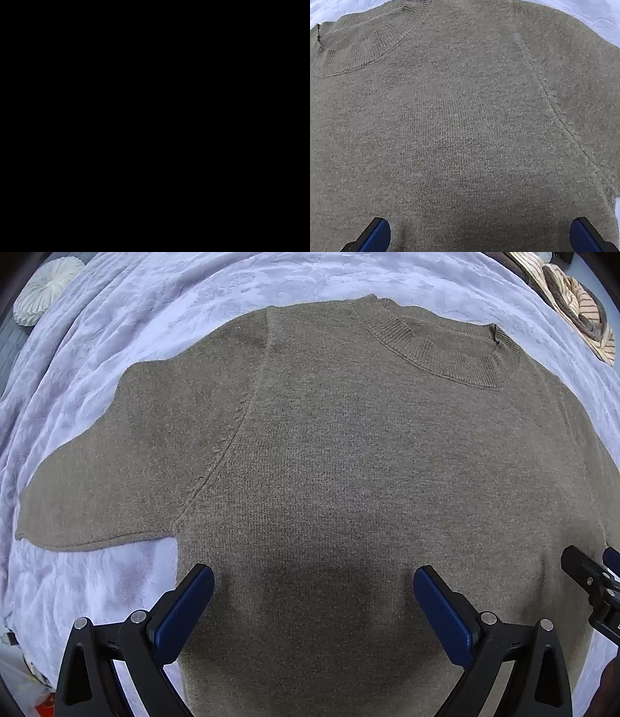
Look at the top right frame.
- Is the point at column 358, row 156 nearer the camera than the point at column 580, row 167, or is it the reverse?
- the point at column 580, row 167
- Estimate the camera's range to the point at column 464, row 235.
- approximately 4.8 inches
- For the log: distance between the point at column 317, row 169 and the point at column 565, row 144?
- approximately 8.0 inches
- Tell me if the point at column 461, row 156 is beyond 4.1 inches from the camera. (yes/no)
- yes
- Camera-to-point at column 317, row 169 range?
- approximately 6.2 inches
